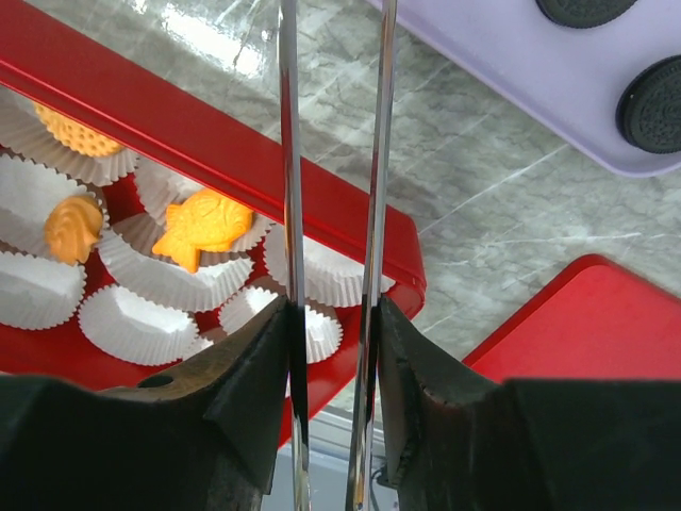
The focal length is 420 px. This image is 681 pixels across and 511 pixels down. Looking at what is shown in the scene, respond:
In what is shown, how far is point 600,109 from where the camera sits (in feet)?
0.689

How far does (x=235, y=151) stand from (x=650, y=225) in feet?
0.812

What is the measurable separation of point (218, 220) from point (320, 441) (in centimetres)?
27.7

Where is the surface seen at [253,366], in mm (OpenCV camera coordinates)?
(-20, 24, 87)

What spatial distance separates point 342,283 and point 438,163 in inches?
3.91

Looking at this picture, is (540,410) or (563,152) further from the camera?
(563,152)

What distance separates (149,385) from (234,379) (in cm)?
1.4

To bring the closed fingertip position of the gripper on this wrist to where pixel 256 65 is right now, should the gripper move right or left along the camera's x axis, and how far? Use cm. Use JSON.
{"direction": "left", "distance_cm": 4.0}

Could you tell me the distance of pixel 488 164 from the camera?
0.234 metres

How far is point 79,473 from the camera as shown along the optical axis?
0.101ft

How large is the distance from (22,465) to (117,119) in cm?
17.0

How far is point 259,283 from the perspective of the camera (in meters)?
0.259

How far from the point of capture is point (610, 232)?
0.258 metres

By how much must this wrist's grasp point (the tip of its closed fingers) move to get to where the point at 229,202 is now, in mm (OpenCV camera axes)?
(-61, -46, 82)

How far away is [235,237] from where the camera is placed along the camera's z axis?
24.2cm

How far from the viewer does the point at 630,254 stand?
0.268m

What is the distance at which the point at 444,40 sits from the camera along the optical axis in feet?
0.629

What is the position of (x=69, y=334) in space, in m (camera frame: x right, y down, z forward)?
(-0.198, 0.058, 0.295)

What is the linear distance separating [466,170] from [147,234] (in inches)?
7.40

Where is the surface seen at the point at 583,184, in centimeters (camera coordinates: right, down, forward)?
(13.5, -3.9, 23.9)

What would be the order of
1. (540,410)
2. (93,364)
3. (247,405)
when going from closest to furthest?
(540,410) → (247,405) → (93,364)

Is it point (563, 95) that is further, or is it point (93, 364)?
point (93, 364)

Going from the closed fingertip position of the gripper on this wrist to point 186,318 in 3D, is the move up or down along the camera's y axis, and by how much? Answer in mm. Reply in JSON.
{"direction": "down", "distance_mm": 30}

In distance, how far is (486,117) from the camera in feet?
0.715

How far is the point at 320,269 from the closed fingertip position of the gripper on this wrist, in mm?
128

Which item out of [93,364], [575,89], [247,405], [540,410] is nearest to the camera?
[540,410]

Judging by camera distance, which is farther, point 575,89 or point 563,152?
point 563,152
